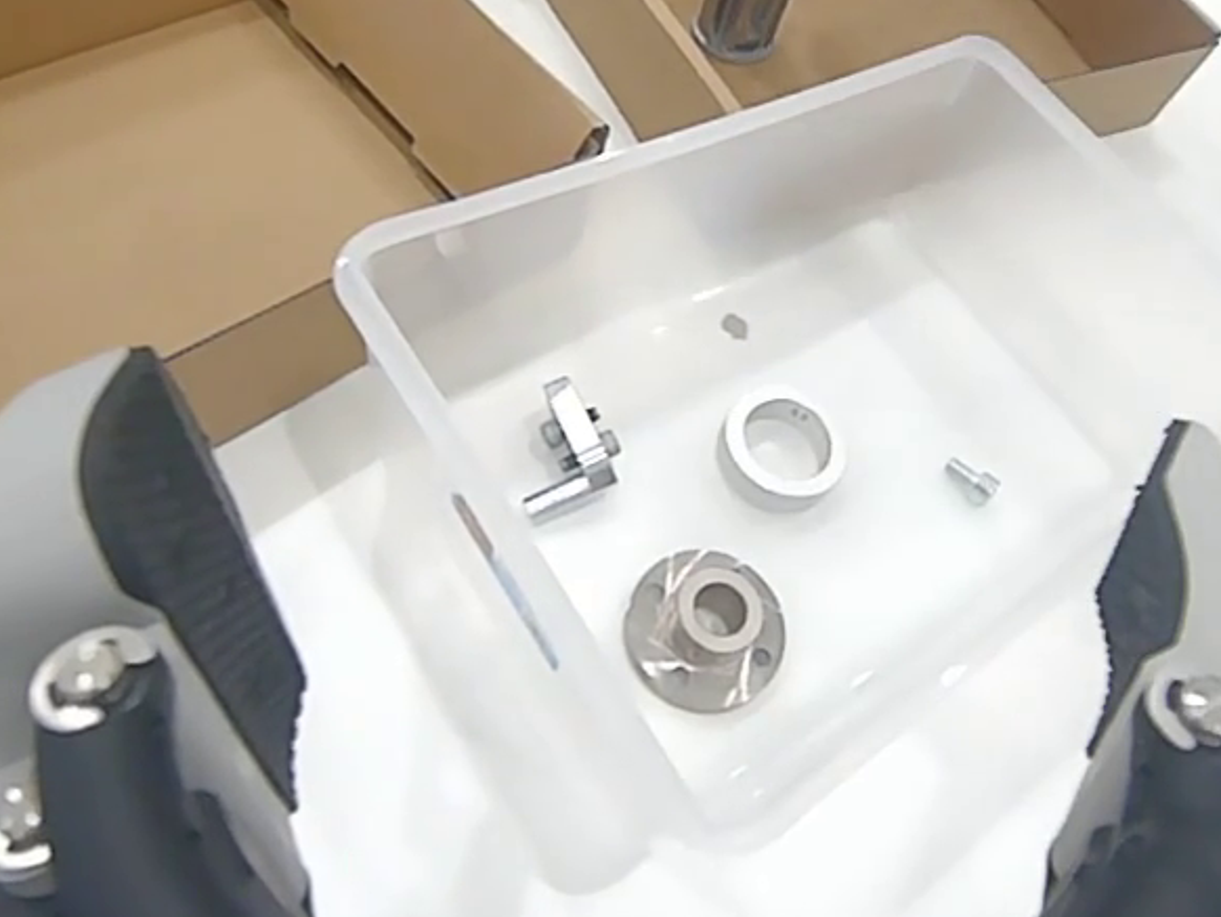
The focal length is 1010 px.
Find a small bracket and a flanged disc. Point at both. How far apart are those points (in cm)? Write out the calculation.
Small bracket: at (573, 460), depth ≈ 37.0 cm
Flanged disc: at (710, 632), depth ≈ 35.1 cm
Difference across the image ≈ 7.6 cm
Depth difference = 37.0 − 35.1 = 1.9 cm
Total distance = √(difference across the image² + depth difference²) = √(7.6² + 1.9²) = 7.8 cm
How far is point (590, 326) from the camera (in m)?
0.41
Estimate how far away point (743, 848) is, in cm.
24.1
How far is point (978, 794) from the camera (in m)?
0.35
